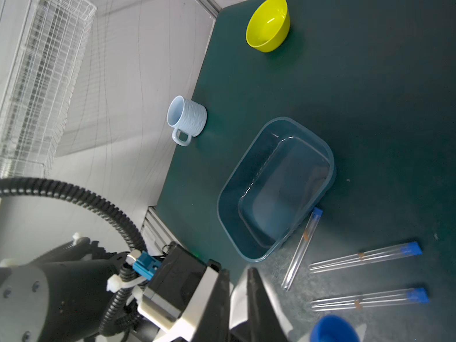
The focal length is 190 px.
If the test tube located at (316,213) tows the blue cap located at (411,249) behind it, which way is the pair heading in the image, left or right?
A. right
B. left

B

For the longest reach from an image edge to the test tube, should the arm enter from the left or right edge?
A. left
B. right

A

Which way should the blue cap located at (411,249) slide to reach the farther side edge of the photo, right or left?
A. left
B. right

A

